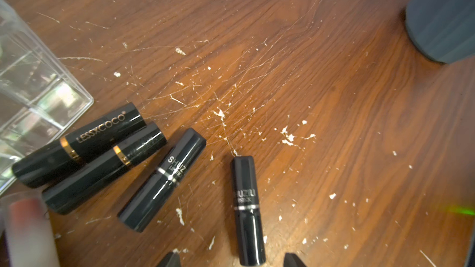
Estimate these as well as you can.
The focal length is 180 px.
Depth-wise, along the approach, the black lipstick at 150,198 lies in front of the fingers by 1.3 in.
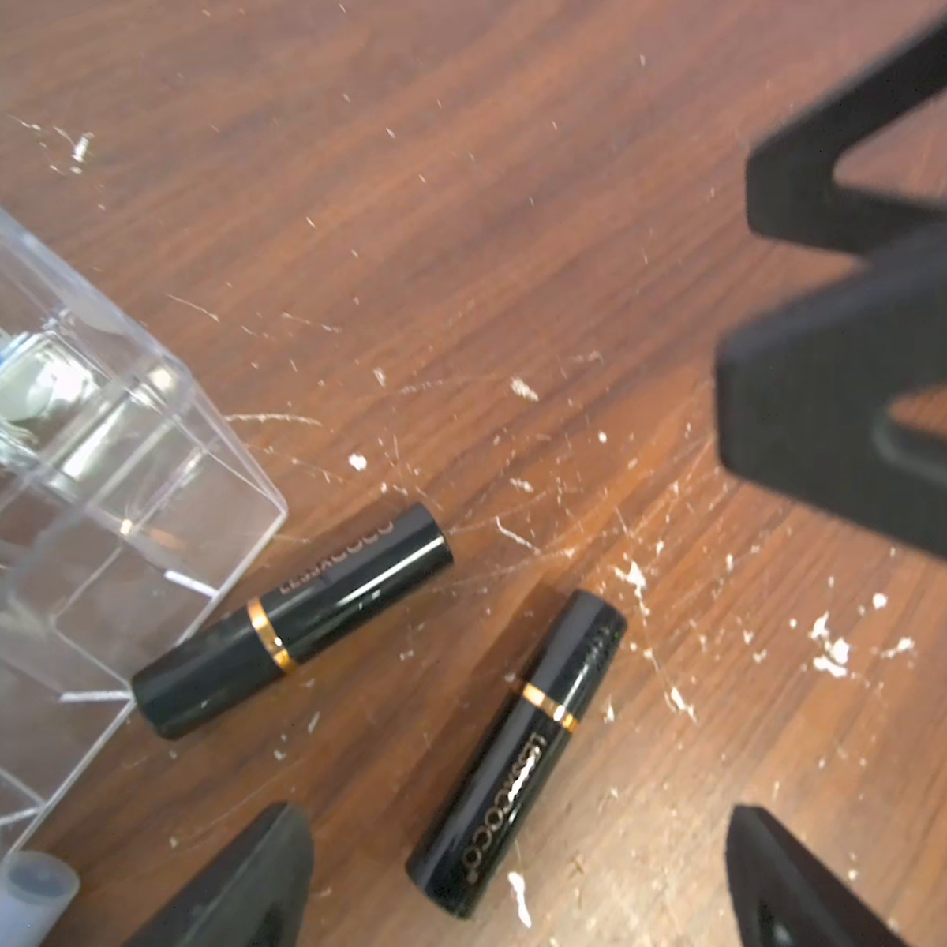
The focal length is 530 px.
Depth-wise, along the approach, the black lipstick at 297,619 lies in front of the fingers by 1.8 in.
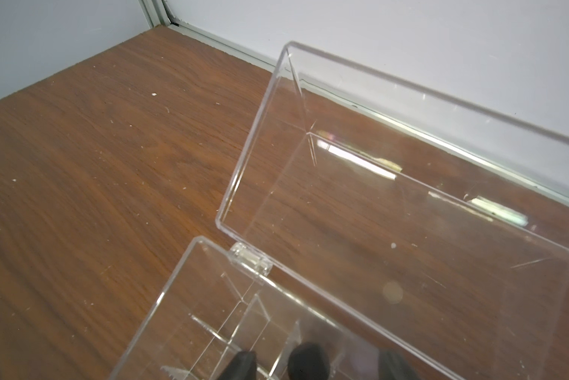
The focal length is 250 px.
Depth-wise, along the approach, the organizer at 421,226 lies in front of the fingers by 6.6 in.
